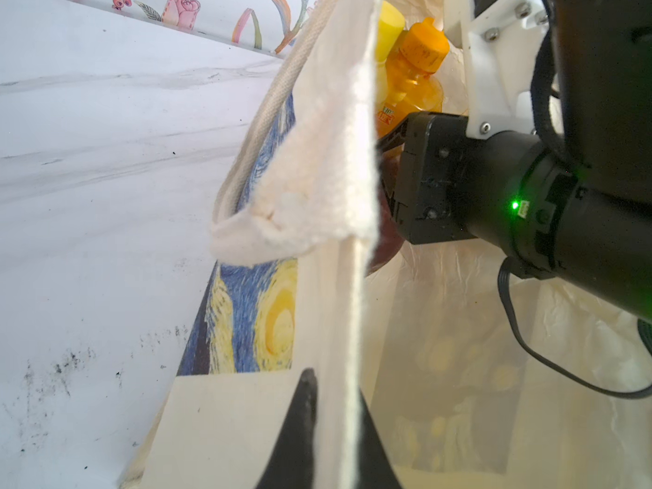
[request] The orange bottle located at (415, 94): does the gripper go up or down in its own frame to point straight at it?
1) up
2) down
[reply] 1
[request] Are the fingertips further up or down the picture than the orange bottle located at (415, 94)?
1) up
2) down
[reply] 2
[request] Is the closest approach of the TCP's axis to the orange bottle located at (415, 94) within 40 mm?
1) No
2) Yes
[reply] 1
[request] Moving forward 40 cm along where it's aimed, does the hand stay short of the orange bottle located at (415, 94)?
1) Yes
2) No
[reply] 2
